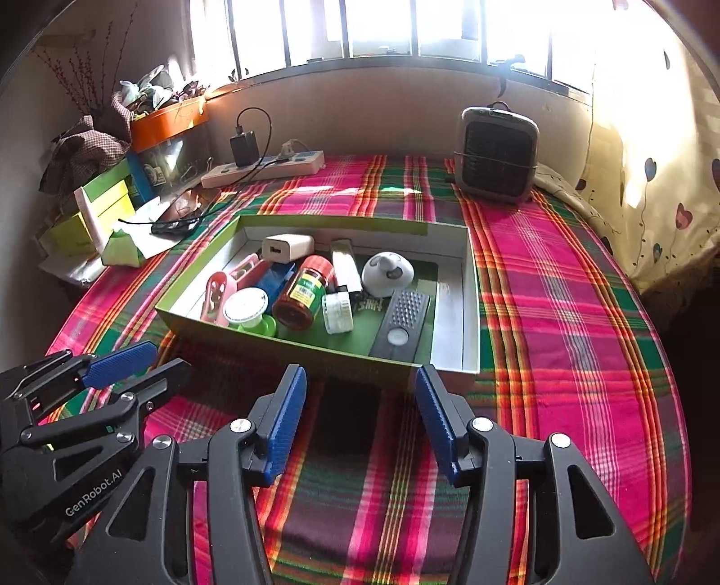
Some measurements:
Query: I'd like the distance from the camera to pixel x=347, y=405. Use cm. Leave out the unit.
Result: 16.4
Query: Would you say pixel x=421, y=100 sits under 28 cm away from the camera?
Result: No
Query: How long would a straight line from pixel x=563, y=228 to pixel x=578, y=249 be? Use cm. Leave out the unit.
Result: 5.4
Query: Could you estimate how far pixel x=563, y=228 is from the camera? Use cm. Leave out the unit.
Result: 30.1
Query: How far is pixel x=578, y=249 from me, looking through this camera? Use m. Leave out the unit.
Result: 0.263
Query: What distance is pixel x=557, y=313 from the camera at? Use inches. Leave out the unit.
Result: 7.8
